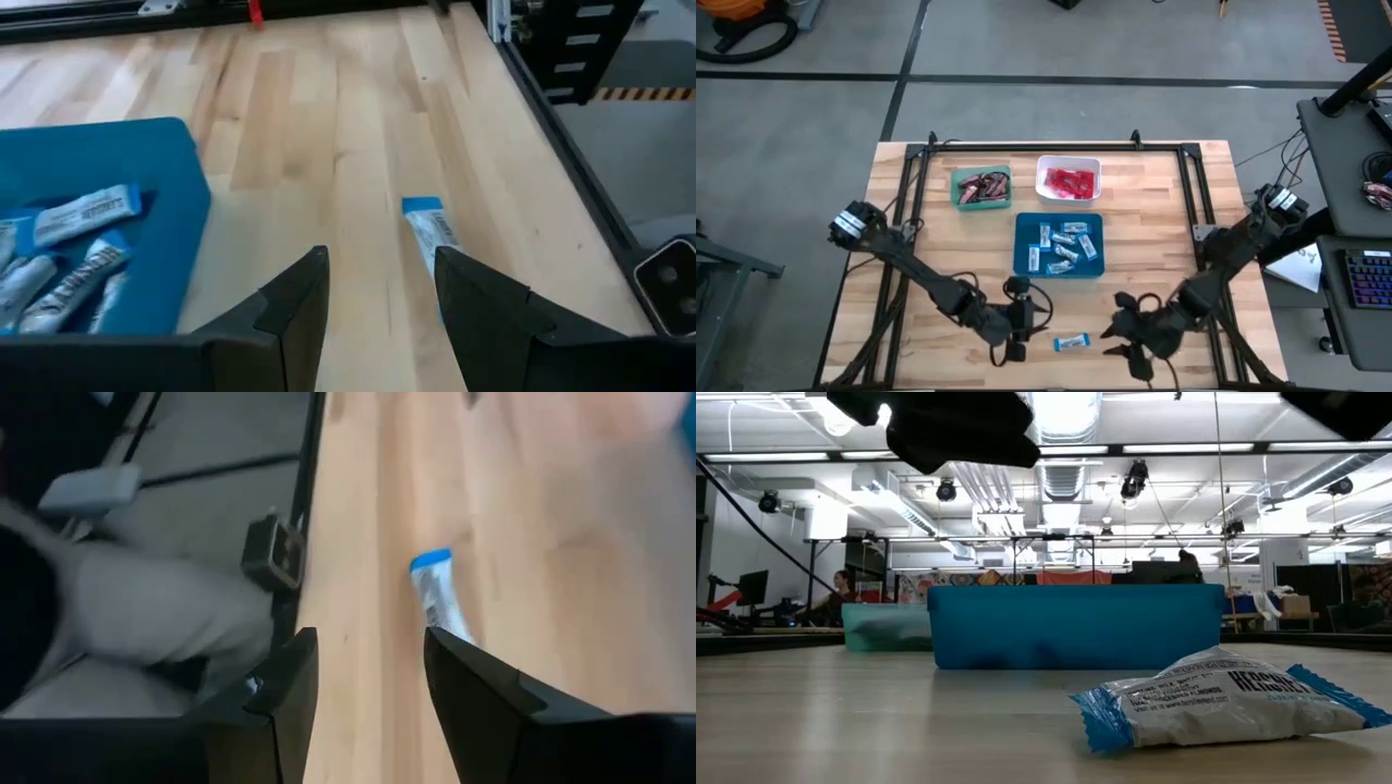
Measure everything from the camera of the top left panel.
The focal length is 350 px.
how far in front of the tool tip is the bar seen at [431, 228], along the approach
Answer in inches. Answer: 4.7
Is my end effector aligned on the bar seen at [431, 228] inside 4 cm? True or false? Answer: false
